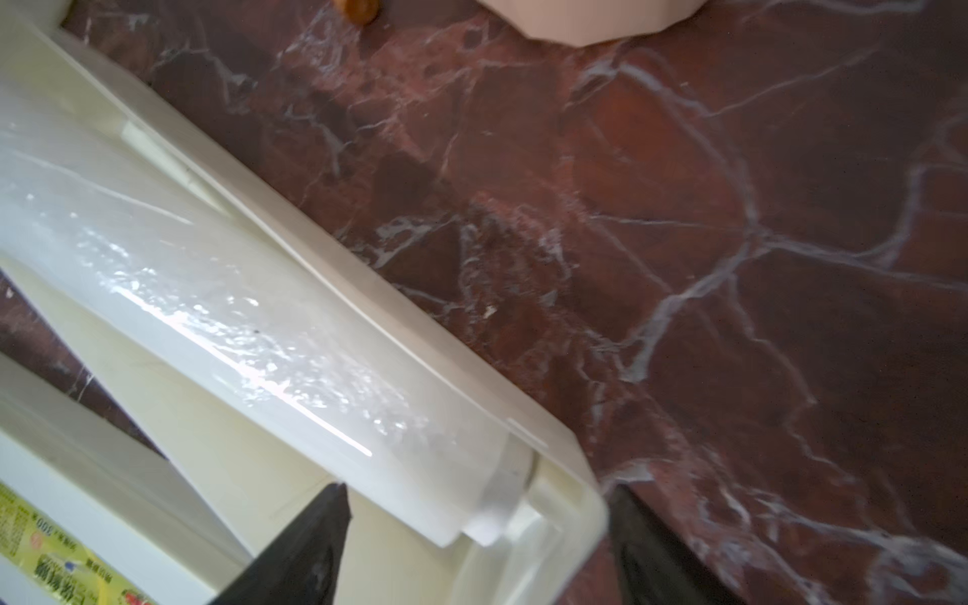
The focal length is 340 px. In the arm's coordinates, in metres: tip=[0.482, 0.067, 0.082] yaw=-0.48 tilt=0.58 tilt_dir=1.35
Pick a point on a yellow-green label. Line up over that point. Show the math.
Yellow-green label: at (102, 583)
Where the gripper would land: (499, 430)
Error right in the picture ≈ -0.190 m
Error up in the picture ≈ -0.070 m
Picture right, in the arm's axes = (cos(yaw), sin(yaw)) = (cos(-0.48), sin(-0.48)) = (0.887, -0.462)
Picture up, in the arm's axes = (-sin(yaw), cos(yaw)) = (0.462, 0.887)
Move = error right × picture right + error up × picture up = -0.190 × (0.887, -0.462) + (-0.070) × (0.462, 0.887) = (-0.201, 0.026) m
New position = tip + move = (0.482, 0.067) + (-0.201, 0.026) = (0.281, 0.093) m
Distance to move = √((-0.201)² + 0.026²) = 0.203 m
Lined up before moving (within 0.02 m)? 0.203 ≥ 0.02, so no
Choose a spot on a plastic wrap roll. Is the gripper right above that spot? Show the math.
Plastic wrap roll: at (199, 291)
Where the gripper would land: (499, 430)
Error right in the picture ≈ -0.096 m
Error up in the picture ≈ 0.056 m
Picture right, in the arm's axes = (cos(yaw), sin(yaw)) = (cos(-0.48), sin(-0.48)) = (0.887, -0.462)
Picture up, in the arm's axes = (-sin(yaw), cos(yaw)) = (0.462, 0.887)
Move = error right × picture right + error up × picture up = -0.096 × (0.887, -0.462) + 0.056 × (0.462, 0.887) = (-0.059, 0.094) m
New position = tip + move = (0.482, 0.067) + (-0.059, 0.094) = (0.423, 0.161) m
Distance to move = √((-0.059)² + 0.094²) = 0.111 m
Lined up (within 0.02 m)? 0.111 ≥ 0.02, so no
